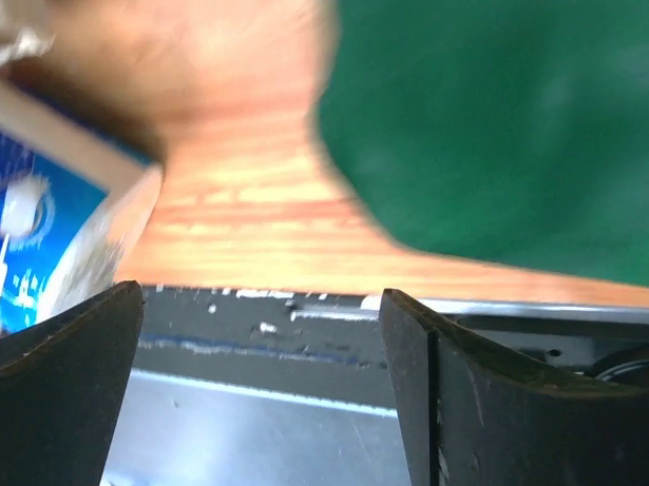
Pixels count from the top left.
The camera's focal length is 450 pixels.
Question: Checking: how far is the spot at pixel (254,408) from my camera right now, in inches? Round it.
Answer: approx. 16in

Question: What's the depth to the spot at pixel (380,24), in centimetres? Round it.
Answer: approx. 17cm

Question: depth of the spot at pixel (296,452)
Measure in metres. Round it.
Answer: approx. 0.44m

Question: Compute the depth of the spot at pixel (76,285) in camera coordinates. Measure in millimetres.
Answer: approx. 199mm

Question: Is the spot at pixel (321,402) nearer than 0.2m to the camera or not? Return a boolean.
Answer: false

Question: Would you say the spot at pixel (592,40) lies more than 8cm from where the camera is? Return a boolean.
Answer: true

